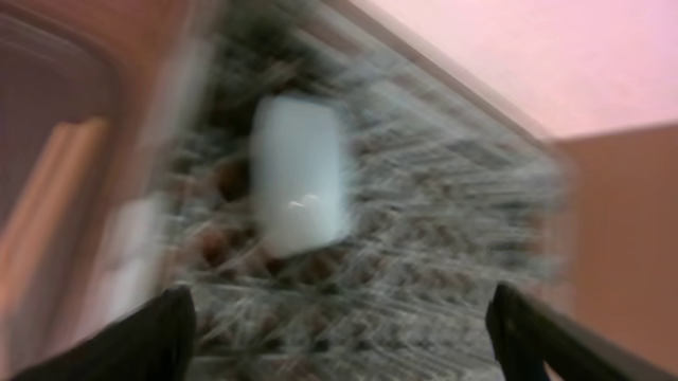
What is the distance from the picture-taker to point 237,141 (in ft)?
0.96

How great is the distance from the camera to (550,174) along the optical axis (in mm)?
502

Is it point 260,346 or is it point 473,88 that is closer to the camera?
point 260,346

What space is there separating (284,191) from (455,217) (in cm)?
23.7

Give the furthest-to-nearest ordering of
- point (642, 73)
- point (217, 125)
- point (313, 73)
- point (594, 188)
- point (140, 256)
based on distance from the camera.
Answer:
1. point (594, 188)
2. point (642, 73)
3. point (313, 73)
4. point (217, 125)
5. point (140, 256)

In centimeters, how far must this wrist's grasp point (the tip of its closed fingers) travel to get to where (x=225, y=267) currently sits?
20.9

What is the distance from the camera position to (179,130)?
0.886ft

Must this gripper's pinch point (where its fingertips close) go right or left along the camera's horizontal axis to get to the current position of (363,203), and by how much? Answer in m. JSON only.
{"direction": "right", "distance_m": 0.030}

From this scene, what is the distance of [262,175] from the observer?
30.4 centimetres

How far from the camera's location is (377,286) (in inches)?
14.36

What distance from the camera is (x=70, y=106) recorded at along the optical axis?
0.24 m

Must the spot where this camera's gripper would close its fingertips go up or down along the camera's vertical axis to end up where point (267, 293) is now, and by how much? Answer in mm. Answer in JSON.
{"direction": "down", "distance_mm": 57}

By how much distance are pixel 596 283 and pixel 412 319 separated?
0.37m

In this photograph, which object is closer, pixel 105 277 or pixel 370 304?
pixel 105 277

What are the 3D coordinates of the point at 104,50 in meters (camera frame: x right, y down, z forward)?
(-0.169, -0.101, 0.248)

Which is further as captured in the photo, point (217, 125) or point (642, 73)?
point (642, 73)

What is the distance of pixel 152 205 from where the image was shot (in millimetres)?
235

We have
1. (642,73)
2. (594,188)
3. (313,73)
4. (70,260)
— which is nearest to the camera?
(70,260)

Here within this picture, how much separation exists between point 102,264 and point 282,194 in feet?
0.48

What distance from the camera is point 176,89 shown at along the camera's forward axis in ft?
0.90

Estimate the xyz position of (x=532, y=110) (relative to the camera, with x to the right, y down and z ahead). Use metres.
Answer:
(0.324, -0.129, 0.562)

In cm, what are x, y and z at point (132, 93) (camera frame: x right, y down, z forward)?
(-15.4, -7.2, 25.9)

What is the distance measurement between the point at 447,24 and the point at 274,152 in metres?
0.27

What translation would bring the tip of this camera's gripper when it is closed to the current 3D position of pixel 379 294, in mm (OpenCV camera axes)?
(47, 78, 270)

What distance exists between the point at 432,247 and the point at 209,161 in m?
0.27

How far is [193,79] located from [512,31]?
0.36m

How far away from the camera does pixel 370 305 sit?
358 mm
